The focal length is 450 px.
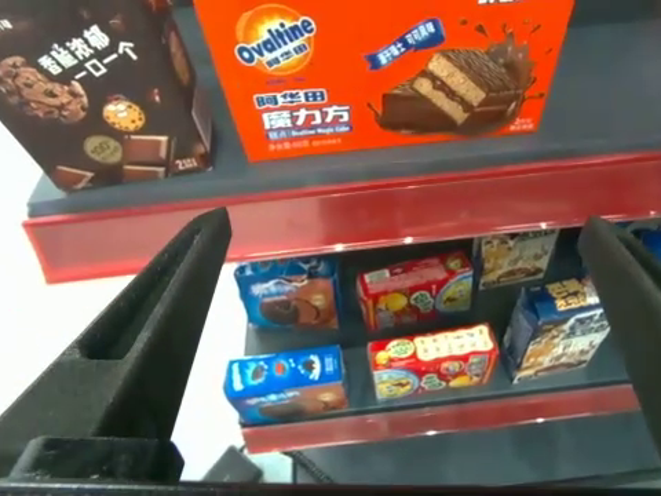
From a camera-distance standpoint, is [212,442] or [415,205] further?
[212,442]

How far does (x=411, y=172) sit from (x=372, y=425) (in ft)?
1.362

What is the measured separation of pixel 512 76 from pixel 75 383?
9.15 inches

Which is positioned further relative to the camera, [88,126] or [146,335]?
[88,126]

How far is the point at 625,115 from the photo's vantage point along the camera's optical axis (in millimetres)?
254

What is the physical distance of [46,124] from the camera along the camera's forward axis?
0.778ft

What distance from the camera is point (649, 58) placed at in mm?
288

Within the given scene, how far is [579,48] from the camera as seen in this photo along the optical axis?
0.998 ft

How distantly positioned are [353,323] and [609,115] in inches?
18.02

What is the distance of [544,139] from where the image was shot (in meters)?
0.250

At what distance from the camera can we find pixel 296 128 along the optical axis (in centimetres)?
25.1

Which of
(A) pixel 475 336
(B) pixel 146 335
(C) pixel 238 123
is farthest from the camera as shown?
(A) pixel 475 336

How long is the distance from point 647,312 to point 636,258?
0.052 ft

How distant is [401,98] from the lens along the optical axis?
0.778 feet

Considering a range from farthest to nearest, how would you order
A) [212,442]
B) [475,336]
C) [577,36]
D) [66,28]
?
[212,442] > [475,336] > [577,36] > [66,28]

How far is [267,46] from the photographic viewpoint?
0.700ft

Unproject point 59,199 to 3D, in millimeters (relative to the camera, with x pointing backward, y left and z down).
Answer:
(-272, 153, -28)

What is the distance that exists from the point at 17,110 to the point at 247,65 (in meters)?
0.113

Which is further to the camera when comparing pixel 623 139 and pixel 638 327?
pixel 623 139

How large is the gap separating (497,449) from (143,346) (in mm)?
962

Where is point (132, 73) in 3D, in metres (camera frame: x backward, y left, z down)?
(-0.220, 0.091, -0.081)

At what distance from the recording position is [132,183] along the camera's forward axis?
0.271 metres

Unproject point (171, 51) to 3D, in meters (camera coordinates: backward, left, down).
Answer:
(-0.224, 0.075, -0.094)
